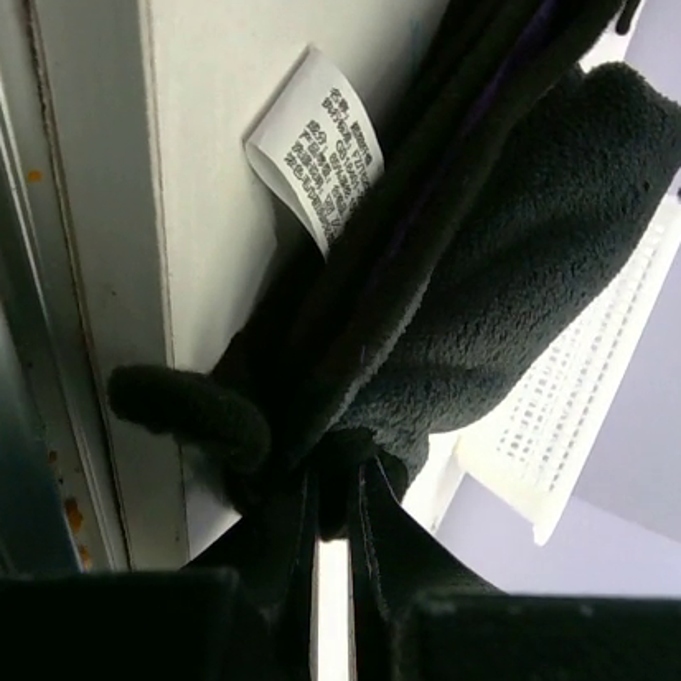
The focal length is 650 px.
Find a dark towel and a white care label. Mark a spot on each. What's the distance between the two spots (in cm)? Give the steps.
Dark towel: pixel (582, 173), depth ≈ 14.5 cm
White care label: pixel (315, 152), depth ≈ 10.6 cm
Difference in the image plane ≈ 5.9 cm
Depth difference = 14.5 - 10.6 = 3.9 cm
Straight-line distance = sqrt(difference in the image plane^2 + depth difference^2) = sqrt(5.9^2 + 3.9^2) = 7.1 cm
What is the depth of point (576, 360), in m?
0.568
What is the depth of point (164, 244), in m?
0.085
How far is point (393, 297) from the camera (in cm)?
12.2
